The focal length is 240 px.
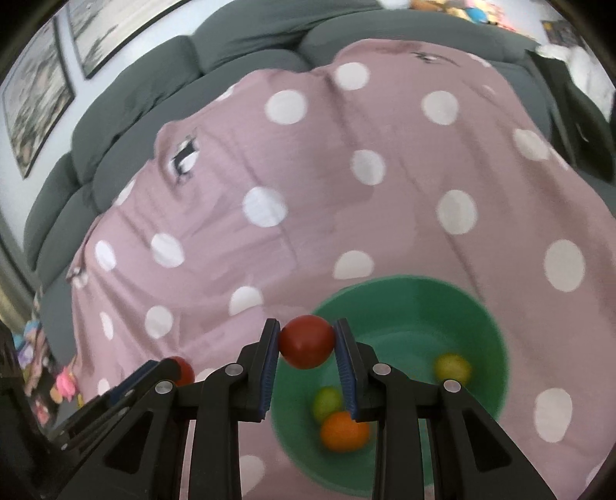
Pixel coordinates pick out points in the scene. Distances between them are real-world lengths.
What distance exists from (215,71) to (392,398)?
68.9 centimetres

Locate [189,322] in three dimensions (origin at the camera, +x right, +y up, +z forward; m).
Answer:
(-0.228, -0.113, 0.410)

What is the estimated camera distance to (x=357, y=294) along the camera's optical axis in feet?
0.81

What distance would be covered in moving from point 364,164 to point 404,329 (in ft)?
0.93

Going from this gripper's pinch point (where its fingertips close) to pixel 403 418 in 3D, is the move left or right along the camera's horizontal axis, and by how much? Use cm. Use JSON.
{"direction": "right", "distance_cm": 2.6}

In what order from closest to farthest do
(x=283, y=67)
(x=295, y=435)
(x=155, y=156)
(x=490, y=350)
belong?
(x=490, y=350) < (x=295, y=435) < (x=155, y=156) < (x=283, y=67)

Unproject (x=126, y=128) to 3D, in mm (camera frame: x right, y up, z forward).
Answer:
(-499, 375, 433)

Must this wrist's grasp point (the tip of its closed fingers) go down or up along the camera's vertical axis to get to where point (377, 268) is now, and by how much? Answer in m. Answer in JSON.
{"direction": "up", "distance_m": 0.029}

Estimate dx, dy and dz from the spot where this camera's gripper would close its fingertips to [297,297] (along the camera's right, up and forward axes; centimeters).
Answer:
(-1.7, -1.9, 26.4)

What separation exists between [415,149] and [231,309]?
0.43 meters

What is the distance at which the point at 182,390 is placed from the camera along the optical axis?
68 mm

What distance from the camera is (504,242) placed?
9.59 inches

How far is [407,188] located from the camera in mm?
358

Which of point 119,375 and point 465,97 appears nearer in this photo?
point 465,97

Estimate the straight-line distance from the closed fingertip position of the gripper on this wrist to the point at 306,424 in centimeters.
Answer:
13.1

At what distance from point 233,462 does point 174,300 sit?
17.84 inches

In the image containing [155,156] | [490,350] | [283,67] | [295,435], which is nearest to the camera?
[490,350]

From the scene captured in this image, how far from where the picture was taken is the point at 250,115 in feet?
1.07

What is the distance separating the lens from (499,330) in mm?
134

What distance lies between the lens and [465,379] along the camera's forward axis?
16.1 cm

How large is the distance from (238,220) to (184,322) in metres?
0.23

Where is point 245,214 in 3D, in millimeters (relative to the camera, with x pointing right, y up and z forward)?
(-100, 80, 372)

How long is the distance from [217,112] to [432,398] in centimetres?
46.8

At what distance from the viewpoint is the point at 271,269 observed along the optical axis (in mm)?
417

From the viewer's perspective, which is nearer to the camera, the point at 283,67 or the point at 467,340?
the point at 467,340

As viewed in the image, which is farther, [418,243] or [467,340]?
[418,243]

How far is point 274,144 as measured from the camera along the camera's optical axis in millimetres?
339
